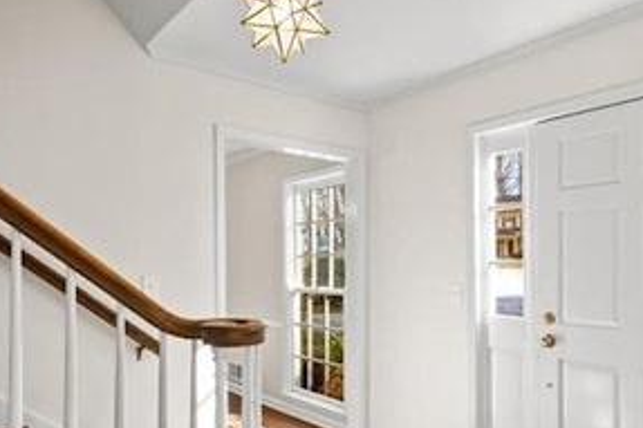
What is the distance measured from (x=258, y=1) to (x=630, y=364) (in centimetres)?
213

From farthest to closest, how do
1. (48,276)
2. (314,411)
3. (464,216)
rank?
(314,411)
(464,216)
(48,276)

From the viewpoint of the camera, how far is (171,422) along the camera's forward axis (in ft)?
9.02

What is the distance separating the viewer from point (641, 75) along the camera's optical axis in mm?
2346

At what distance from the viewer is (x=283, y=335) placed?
15.5 feet

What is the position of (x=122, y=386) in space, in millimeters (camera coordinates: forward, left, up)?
(1408, 522, -463)

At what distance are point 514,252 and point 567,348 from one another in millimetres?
588

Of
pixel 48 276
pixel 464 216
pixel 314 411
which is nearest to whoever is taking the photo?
pixel 48 276

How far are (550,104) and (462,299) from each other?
1118mm

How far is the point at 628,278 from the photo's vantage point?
2.34 m

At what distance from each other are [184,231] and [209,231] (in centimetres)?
13

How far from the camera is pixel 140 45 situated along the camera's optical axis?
9.32 feet

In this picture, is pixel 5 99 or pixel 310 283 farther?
pixel 310 283

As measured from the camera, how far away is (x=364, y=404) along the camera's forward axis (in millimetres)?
3545

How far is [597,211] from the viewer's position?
248 cm

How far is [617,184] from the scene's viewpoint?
7.93 feet

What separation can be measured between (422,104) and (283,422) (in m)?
2.70

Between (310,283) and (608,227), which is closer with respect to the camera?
(608,227)

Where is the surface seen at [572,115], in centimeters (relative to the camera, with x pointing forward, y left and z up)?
(261, -121, 45)

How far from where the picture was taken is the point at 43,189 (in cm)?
250

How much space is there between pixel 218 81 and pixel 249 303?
264 cm

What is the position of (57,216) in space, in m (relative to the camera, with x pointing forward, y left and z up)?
(2.53, 1.20, -0.03)
